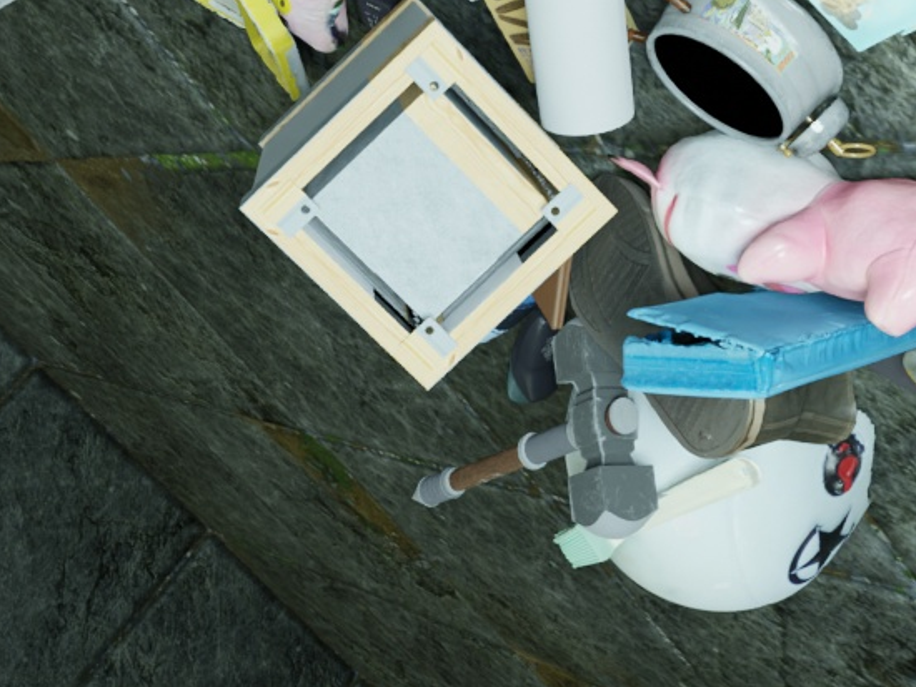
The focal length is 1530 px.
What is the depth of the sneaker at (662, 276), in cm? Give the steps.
Edge pixels: (593, 180), (853, 417)
Actual span parallel to the image plane: about 23.2 cm
Span in the image = sqrt((853 - 593)^2 + (417 - 180)^2) = 352 px
Depth = focal length * actual span / span in the image = 1530 * 23.2 / 352 = 100.8 cm
